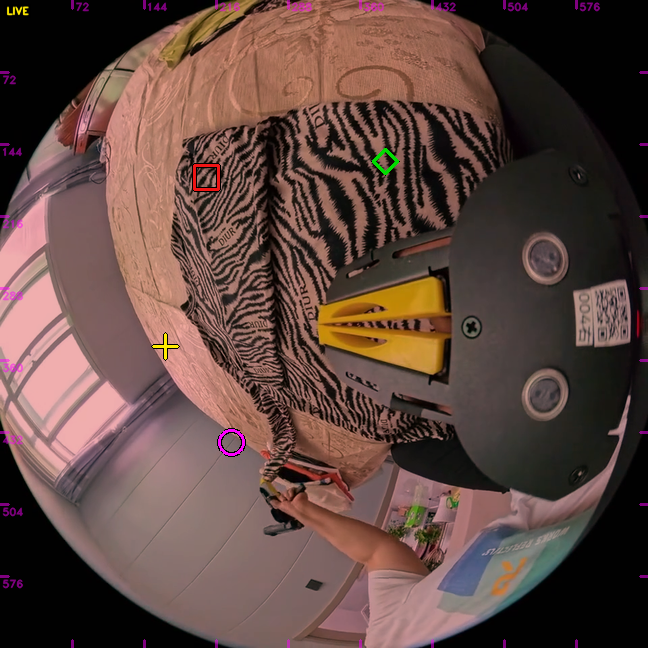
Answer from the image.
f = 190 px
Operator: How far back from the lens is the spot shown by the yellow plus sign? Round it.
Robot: 101 cm
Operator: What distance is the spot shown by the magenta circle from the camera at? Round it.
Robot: 183 cm
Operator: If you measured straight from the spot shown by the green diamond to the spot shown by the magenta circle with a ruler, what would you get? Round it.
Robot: 264 cm
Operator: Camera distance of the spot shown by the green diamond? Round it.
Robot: 15 cm
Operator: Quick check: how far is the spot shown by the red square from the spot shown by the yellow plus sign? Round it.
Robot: 127 cm
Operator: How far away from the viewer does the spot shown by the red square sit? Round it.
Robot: 24 cm
